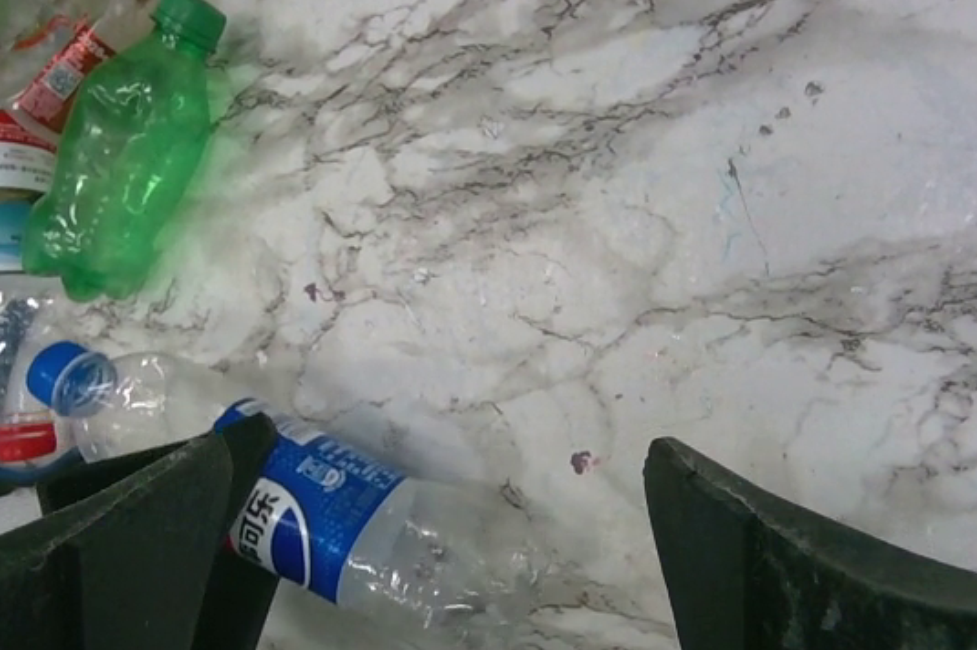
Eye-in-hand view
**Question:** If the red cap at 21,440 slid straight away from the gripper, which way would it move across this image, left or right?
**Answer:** Left

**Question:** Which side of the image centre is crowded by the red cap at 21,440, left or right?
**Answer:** Left

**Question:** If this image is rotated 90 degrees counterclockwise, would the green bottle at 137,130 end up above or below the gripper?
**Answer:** Below

